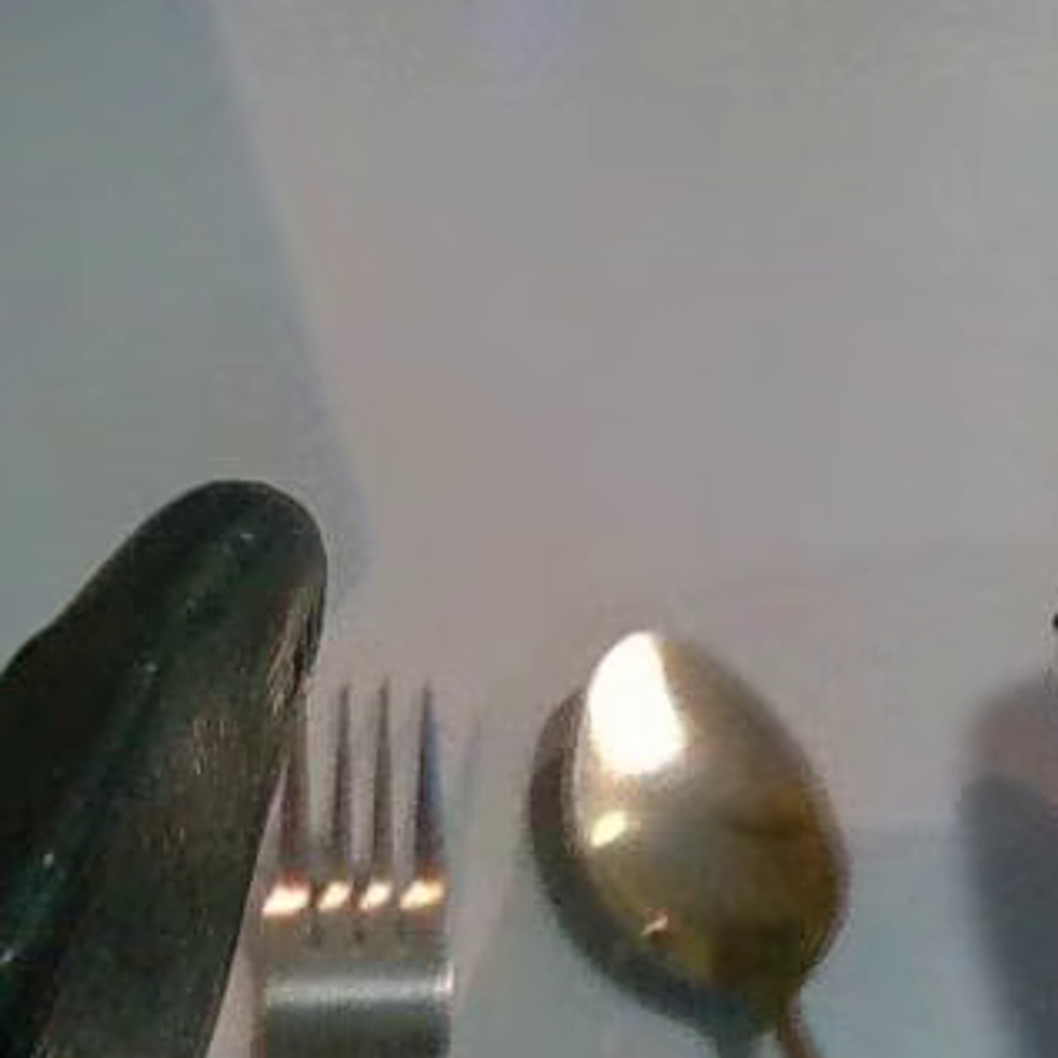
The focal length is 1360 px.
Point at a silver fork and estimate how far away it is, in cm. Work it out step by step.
Pixel: (355, 922)
Endpoints: (262, 987), (452, 981)
Size in pixels = √((452 - 262)² + (987 - 981)²) = 190 px
Physical size ≈ 2.6 cm
Distance = focal length · physical size / size in pixels = 1360 · 2.6 / 190 = 18.6 cm
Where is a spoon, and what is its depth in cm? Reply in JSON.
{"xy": [695, 822], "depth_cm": 20.9}
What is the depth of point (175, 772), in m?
0.073
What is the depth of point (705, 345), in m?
0.330
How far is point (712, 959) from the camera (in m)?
0.194
